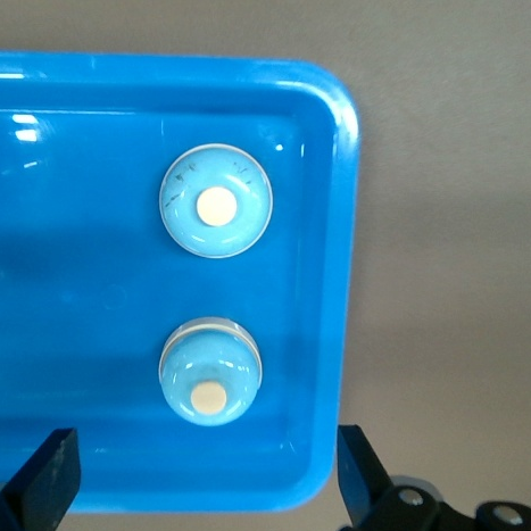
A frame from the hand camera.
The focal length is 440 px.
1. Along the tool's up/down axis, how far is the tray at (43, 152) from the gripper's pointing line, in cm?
up by 11.9 cm
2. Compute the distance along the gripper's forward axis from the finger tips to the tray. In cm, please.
10.4 cm
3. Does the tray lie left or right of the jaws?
left
